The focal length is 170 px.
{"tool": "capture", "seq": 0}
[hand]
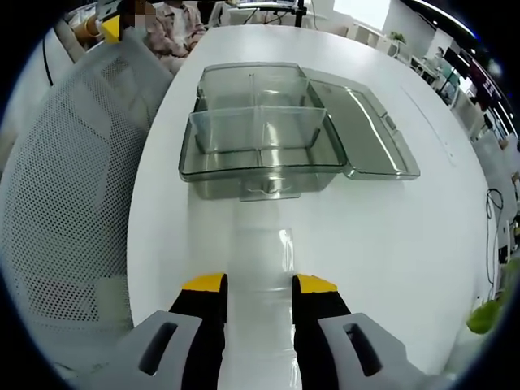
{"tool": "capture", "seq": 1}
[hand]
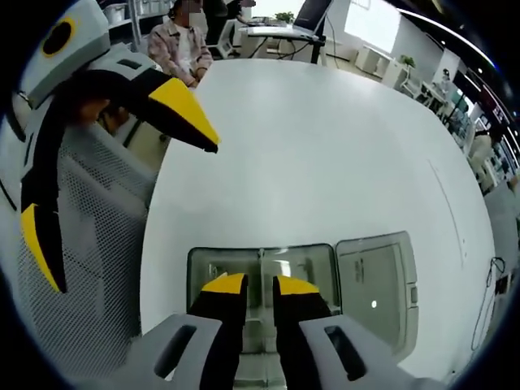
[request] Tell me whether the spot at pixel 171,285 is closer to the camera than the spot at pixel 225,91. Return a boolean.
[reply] true
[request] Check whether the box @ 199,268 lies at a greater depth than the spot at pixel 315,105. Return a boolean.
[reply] false
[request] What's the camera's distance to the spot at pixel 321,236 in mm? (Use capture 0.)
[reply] approx. 135 mm
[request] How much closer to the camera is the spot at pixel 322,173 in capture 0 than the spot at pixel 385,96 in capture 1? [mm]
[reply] 299 mm
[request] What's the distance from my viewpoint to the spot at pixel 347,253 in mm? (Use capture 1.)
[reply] approx. 139 mm
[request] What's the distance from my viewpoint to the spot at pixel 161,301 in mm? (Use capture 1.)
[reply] approx. 136 mm
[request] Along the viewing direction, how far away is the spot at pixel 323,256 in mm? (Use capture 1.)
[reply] approx. 134 mm
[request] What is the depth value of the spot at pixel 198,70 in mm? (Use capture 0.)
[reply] approx. 238 mm
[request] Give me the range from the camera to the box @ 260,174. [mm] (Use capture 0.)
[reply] approx. 105 mm
